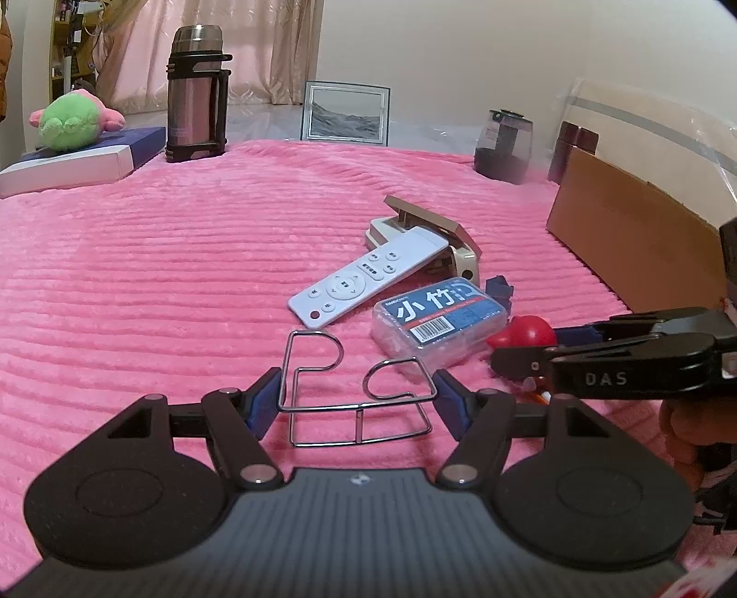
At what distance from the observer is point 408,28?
3.529 feet

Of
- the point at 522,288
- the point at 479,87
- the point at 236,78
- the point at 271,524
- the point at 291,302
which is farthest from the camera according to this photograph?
the point at 236,78

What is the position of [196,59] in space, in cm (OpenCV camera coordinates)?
(-29.7, -42.7, 47.2)

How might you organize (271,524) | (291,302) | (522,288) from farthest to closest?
(522,288) > (291,302) > (271,524)

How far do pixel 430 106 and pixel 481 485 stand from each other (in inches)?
59.30

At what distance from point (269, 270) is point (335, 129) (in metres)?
0.595

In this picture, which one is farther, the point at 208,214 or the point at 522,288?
the point at 208,214

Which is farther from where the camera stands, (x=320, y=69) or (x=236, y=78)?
(x=236, y=78)

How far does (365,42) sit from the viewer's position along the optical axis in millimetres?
1089

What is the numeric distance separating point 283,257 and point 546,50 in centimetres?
170.4

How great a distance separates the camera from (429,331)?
0.677 ft

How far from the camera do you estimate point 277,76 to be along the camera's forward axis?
1643 millimetres

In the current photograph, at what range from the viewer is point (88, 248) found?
0.289 metres

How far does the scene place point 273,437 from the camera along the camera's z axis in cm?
16.3

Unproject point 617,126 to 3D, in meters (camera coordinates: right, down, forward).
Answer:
(1.127, -0.719, 1.047)

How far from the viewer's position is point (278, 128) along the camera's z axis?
2.870ft

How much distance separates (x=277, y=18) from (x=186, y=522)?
2.157m

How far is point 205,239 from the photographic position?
0.326 meters

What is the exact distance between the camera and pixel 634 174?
98.9cm

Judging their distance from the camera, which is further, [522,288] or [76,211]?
[76,211]

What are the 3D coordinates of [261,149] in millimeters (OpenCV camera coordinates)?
(-186, -273, 603)

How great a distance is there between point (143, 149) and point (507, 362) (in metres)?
0.715

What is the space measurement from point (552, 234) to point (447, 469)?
467 millimetres
